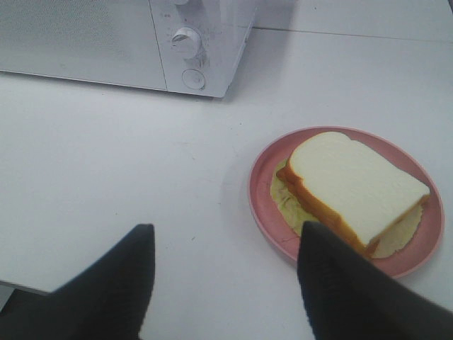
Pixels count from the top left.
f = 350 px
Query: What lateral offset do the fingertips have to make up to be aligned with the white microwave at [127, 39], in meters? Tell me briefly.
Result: Roughly 0.130 m left for the white microwave at [127, 39].
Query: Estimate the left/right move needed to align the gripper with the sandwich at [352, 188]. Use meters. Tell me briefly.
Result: 0.137 m right to line up with the sandwich at [352, 188].
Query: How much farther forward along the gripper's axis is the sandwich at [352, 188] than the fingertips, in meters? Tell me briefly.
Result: About 0.234 m along the axis.
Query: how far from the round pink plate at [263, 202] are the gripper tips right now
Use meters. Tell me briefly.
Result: 0.296 m.
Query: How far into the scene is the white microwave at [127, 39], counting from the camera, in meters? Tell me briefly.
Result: 0.499 m from the camera.
